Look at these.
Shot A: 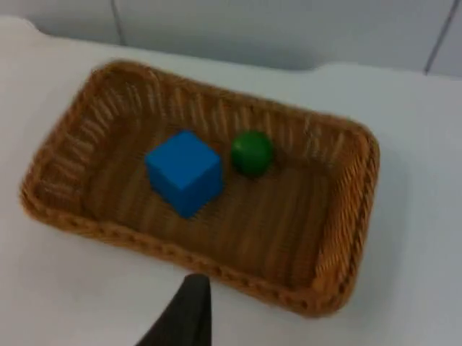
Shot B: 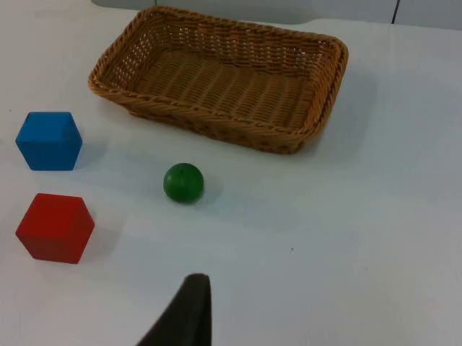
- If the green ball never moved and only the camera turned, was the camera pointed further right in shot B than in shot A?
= yes
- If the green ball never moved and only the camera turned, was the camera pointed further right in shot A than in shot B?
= no
